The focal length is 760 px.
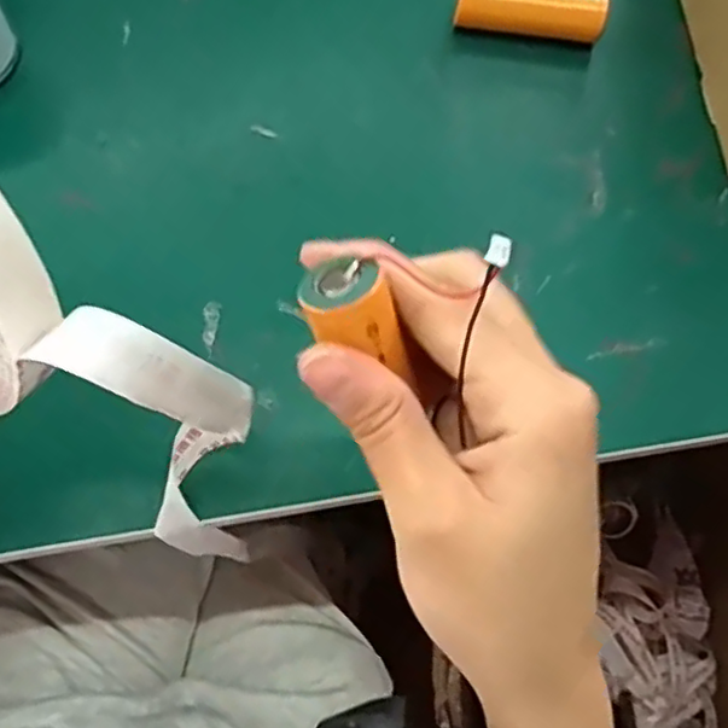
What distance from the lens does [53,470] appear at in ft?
1.074

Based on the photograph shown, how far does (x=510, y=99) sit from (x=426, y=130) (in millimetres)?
46

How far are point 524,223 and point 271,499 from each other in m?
0.175

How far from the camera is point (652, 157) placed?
14.87 inches

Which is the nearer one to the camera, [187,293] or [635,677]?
[187,293]

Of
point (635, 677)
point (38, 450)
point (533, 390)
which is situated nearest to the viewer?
point (533, 390)

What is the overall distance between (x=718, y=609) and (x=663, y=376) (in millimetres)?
654

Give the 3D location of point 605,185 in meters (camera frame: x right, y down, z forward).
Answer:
(0.114, -0.084, 0.373)

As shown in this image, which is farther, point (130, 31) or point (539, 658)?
point (130, 31)

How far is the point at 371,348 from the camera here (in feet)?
0.619

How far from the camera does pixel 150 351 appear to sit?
211mm

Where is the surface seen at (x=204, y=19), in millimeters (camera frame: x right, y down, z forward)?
(-80, -171, 387)

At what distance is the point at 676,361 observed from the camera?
0.345 metres

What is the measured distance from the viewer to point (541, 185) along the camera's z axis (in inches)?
14.69

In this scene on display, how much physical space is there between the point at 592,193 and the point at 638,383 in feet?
0.312

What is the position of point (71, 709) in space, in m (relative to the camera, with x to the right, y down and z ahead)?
(-0.162, 0.191, 0.401)

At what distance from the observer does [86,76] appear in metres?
0.379

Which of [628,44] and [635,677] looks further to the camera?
[635,677]

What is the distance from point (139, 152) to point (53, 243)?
0.201ft

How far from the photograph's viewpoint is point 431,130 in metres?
0.378

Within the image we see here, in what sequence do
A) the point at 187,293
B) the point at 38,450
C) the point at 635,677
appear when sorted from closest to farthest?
the point at 38,450 < the point at 187,293 < the point at 635,677

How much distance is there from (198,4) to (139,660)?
37.3 cm

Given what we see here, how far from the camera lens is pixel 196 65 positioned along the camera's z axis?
38.1 cm
